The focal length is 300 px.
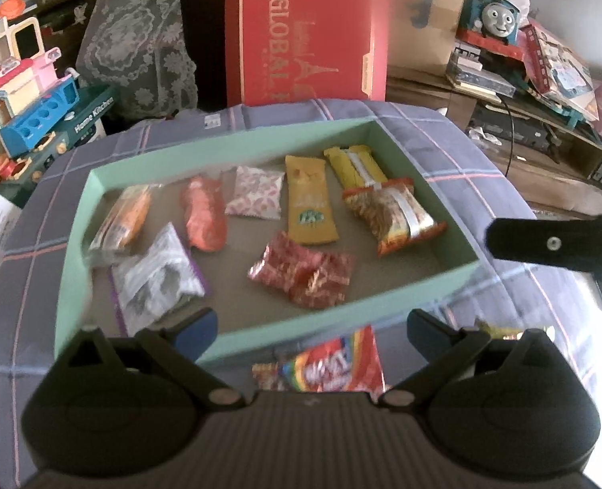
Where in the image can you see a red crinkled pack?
(304,272)

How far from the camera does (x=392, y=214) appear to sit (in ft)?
0.867

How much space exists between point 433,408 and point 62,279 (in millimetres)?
294

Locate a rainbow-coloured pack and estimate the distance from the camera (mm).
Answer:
(336, 366), 218 mm

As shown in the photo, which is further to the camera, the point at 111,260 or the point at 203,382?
the point at 111,260

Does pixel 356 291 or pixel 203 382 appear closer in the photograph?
pixel 203 382

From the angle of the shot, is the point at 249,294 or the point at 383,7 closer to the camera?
the point at 249,294

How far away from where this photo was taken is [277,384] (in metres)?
0.216

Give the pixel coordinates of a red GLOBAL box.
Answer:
(308, 42)

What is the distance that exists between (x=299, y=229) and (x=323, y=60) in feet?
1.399

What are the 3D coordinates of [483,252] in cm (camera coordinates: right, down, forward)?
(21.8, 1.1, 30.9)

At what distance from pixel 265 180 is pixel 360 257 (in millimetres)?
145

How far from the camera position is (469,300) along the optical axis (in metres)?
0.272

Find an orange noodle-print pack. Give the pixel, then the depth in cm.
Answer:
(396, 216), 26.2 cm

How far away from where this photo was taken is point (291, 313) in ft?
0.855

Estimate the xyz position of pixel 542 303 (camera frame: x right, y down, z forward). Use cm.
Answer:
(29.2, 7.4, 26.7)

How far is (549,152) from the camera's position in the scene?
0.774 meters

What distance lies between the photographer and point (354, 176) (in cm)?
34.5

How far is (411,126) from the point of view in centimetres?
47.2

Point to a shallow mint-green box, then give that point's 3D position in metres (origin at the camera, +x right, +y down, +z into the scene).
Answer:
(244,140), at (-0.070, -0.126, 0.343)

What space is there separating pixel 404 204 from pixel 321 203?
95mm

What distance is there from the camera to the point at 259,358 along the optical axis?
237mm
